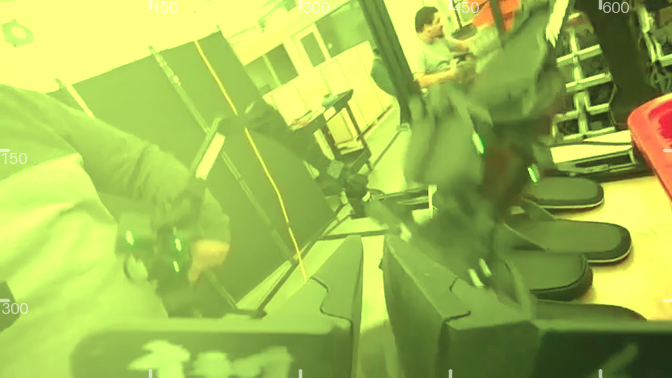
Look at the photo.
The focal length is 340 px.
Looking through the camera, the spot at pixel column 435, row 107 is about 26 cm away.
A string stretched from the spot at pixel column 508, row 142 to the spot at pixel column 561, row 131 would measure 221 cm.
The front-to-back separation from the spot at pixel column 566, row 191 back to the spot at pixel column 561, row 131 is 150 cm.
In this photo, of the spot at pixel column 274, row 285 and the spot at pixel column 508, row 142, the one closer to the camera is the spot at pixel column 508, row 142.
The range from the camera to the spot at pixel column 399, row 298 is 8 cm.
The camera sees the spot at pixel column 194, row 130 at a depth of 224 cm.
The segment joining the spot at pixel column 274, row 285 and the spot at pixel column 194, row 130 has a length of 122 cm.
